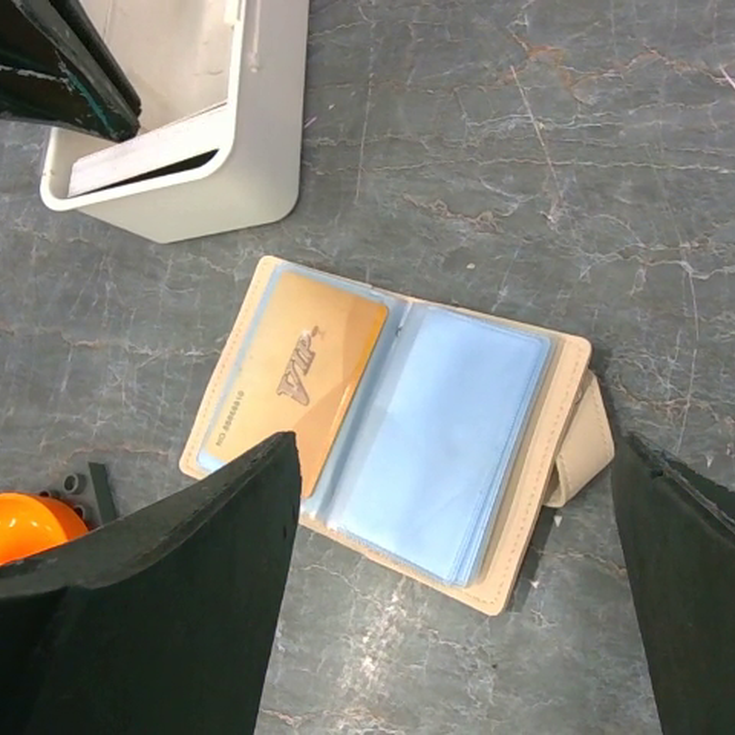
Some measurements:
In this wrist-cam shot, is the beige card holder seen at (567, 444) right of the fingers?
yes
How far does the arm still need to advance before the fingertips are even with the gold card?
About 8.7cm, forward only.
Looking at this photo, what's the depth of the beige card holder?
23.3cm.
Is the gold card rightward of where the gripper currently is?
no
